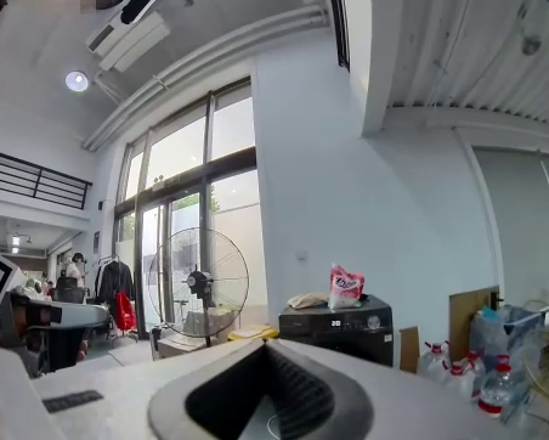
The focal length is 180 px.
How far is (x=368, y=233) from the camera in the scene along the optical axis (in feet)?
5.132

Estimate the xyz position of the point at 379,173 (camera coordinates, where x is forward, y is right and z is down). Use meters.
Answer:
(1.666, 1.016, -0.481)

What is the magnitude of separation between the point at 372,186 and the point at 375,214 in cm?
27.8

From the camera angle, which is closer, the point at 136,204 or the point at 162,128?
the point at 136,204

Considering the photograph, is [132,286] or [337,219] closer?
[337,219]

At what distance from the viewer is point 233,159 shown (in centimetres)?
254.5

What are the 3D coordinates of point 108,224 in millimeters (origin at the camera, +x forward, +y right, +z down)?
(3170, -3555, -46)

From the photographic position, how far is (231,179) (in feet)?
8.516

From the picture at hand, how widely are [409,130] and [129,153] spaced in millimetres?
5478

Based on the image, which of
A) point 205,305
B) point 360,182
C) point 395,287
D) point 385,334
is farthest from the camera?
point 360,182

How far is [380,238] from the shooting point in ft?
4.993

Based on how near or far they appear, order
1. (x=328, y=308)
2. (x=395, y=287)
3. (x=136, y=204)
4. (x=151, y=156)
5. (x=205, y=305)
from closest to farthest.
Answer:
(x=328, y=308) → (x=205, y=305) → (x=395, y=287) → (x=136, y=204) → (x=151, y=156)

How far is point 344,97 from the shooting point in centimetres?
198.8

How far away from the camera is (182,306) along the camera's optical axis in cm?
195.8

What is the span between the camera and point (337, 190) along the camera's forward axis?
5.741 feet

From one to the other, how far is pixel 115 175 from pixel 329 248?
4782 mm

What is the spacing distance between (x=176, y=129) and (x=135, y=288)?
123.48 inches

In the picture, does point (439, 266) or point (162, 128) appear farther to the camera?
point (162, 128)

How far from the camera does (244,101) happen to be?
290.9cm

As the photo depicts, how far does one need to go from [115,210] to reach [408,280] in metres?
5.178

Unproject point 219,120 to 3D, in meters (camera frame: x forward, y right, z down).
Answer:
(2.988, -0.930, -1.726)

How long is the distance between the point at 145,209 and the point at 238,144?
2120 millimetres

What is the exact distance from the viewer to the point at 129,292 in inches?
97.73
